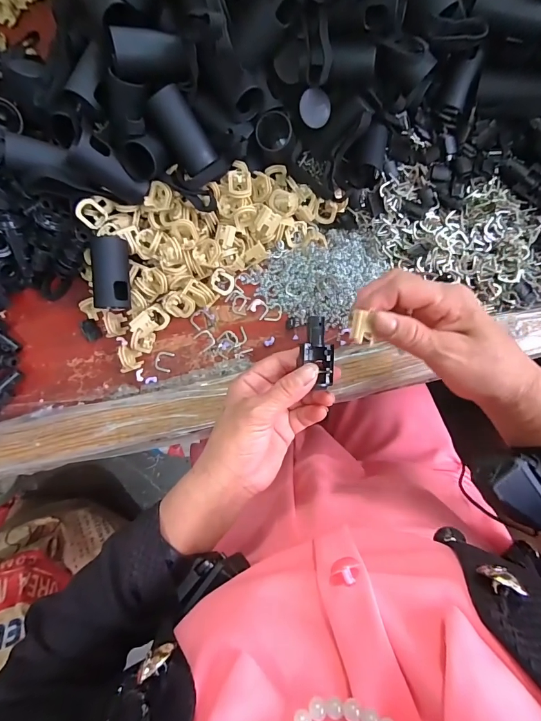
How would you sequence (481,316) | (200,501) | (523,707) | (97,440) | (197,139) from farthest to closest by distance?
(97,440) → (197,139) → (200,501) → (481,316) → (523,707)

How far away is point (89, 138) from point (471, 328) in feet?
1.039

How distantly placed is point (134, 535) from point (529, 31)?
1.623 ft

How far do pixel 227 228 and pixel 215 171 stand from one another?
0.156 feet

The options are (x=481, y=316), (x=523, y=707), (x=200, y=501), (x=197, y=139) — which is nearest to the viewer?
(x=523, y=707)

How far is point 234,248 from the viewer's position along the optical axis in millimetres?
350

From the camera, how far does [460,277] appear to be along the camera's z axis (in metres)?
0.357

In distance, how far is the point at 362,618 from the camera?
6.27 inches

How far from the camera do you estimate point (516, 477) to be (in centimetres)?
24.1

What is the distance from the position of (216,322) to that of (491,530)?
1.128 ft

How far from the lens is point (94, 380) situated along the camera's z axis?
36.5 centimetres

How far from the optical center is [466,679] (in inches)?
5.16

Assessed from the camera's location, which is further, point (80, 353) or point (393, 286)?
point (80, 353)

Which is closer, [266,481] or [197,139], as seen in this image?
[266,481]

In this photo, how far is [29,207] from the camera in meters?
0.327

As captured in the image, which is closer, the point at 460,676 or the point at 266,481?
the point at 460,676

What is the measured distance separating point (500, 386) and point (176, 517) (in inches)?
8.97

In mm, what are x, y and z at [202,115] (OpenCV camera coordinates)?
(-58, -209, 317)

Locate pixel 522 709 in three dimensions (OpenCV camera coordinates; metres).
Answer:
(0.088, 0.121, 0.127)

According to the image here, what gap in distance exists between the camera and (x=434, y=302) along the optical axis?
0.755 feet

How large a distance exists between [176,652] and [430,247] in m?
0.365

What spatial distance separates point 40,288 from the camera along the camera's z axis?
1.201 feet

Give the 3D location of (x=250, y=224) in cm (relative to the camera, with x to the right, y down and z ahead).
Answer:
(-1.9, -12.9, 35.2)
